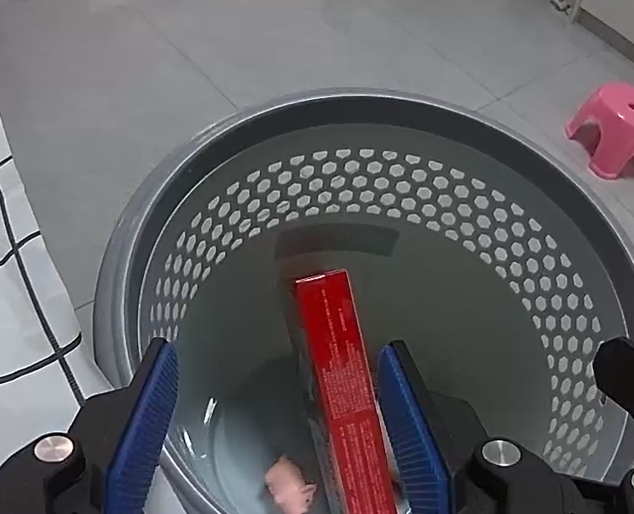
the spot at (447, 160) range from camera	306 millimeters
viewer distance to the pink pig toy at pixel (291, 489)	376 millimeters
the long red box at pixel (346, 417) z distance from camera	335 millimeters
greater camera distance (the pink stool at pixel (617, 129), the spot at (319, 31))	the spot at (319, 31)
